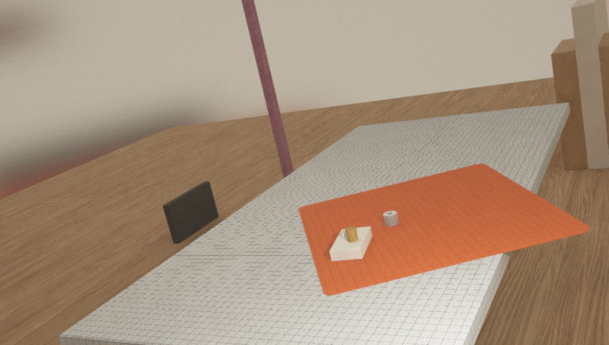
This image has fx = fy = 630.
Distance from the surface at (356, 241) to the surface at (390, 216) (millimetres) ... 108
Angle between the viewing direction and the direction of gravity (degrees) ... 75
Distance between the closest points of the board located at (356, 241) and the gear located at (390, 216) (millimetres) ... 42
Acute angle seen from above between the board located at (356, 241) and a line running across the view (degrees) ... 74
